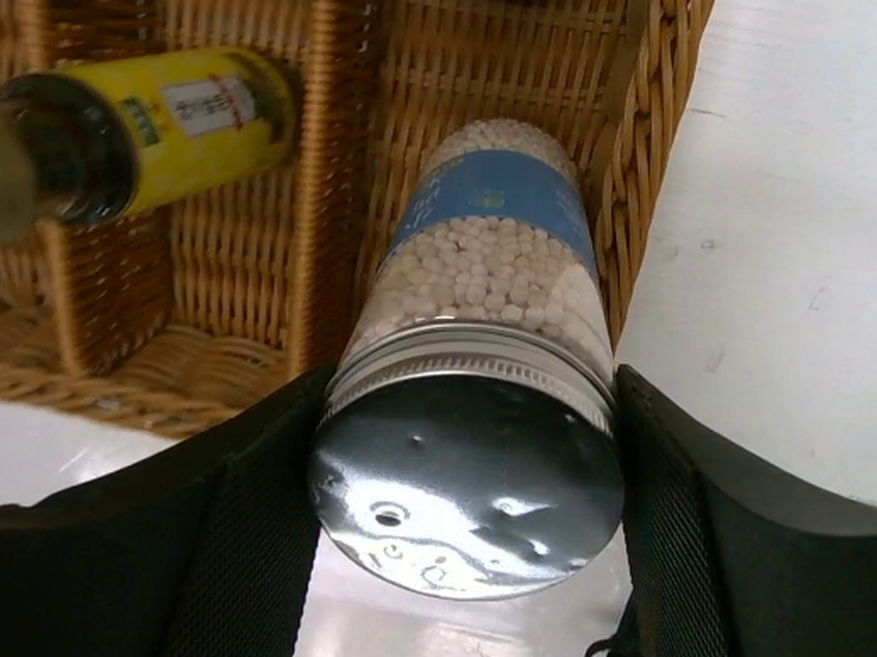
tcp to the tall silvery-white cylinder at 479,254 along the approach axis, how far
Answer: ~10 mm
